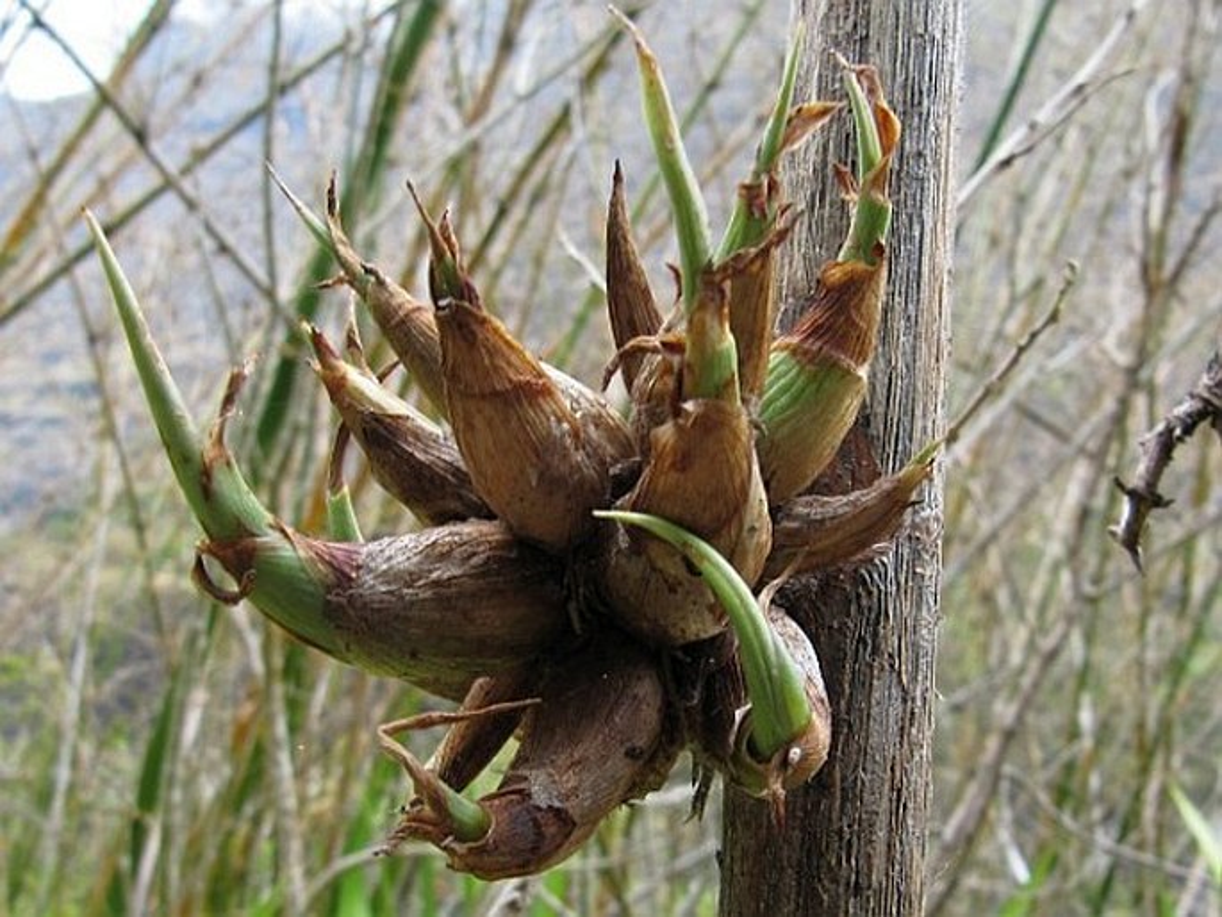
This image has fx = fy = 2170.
1. At what distance from the camera does the plantlet rosette seen at (x=578, y=505) appear in centimeters? Number only.
27.6
2. Give me the range from the camera to pixel (x=493, y=343). I need it in centimeters. Number only.
26.3
3. Where along the depth axis is pixel (x=796, y=459), counting from the camera in centimeters? Number only.
26.8
